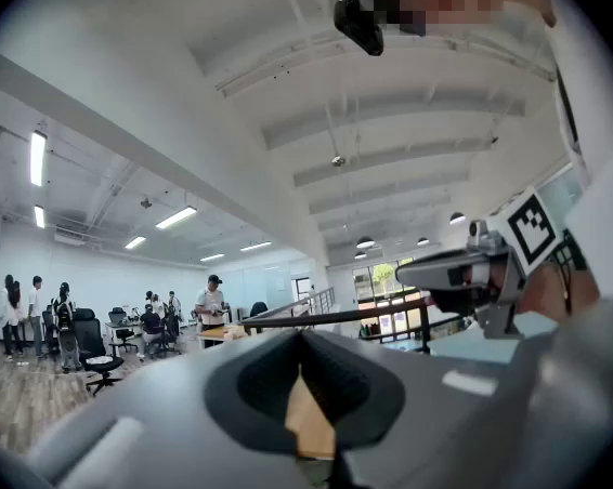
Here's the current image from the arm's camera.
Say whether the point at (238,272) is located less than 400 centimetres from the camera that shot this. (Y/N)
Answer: N
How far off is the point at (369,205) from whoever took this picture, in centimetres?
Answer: 537.6 centimetres
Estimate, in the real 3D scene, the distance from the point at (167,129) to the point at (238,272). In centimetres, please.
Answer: 573.6 centimetres
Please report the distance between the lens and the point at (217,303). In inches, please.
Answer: 96.2 inches
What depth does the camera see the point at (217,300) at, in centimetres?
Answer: 247.3 centimetres
